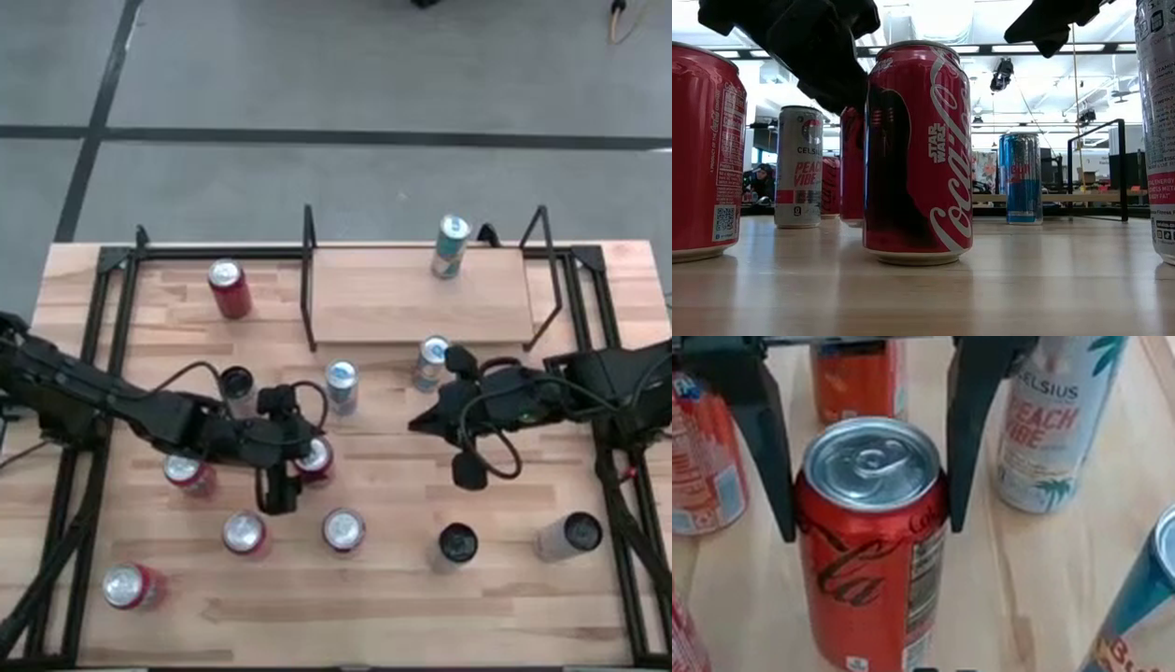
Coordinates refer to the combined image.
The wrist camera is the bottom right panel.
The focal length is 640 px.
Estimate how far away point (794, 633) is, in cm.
35.9
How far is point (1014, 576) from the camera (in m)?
0.385
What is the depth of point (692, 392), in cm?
31.8
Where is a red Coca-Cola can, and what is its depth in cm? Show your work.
Pixel: (871, 541)
Edges: (801, 552), (942, 541)
Span in pixels = √((942 - 801)² + (552 - 541)²) = 141 px
Real span ≈ 5.8 cm
Depth = focal length · real span / span in pixels = 640 · 5.8 / 141 = 26.3 cm
